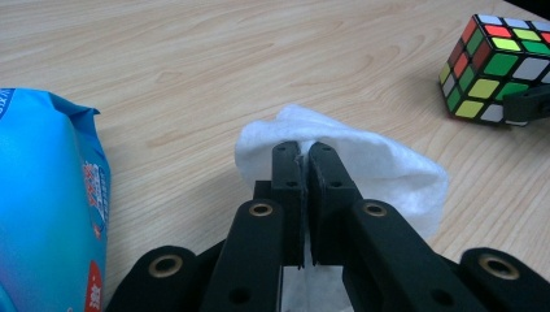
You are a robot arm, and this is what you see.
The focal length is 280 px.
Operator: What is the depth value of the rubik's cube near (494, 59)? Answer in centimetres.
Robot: 18.4 centimeters.
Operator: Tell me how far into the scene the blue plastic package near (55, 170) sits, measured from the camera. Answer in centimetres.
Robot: 9.7 centimeters.
